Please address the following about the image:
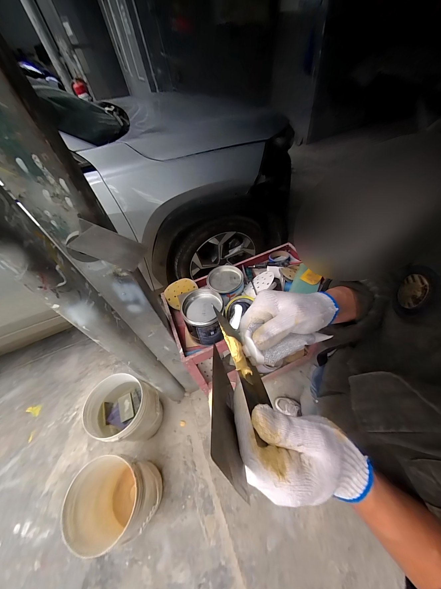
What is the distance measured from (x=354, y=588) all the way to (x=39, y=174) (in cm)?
162.2

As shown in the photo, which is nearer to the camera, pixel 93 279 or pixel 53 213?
pixel 53 213

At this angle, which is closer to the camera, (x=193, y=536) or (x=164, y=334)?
(x=164, y=334)

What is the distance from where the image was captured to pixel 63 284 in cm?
51.9

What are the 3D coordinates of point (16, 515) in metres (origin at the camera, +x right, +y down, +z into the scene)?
(-1.067, 1.152, 1.143)

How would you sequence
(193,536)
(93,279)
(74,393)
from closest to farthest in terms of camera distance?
(93,279)
(193,536)
(74,393)

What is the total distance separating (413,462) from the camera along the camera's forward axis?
8.52 inches

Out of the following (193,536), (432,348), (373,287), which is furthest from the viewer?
(193,536)

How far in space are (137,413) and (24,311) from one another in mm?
836

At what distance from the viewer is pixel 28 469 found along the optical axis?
1261 millimetres

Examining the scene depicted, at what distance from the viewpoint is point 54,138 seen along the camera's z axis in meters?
0.365

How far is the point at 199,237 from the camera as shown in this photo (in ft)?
4.302

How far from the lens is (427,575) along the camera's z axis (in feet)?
0.621

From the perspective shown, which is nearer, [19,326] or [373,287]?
[373,287]

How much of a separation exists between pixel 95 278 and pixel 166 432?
3.688ft

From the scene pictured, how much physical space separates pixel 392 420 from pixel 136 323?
0.656 metres

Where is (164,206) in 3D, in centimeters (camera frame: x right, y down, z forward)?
(-27.7, -43.7, 108.8)

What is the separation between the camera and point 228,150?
1103 mm

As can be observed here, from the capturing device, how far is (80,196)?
15.85 inches

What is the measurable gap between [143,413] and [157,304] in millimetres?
653

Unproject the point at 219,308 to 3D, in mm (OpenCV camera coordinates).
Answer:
(-3, 47, 752)

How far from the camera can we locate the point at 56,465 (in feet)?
4.020

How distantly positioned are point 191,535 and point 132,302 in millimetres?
1210
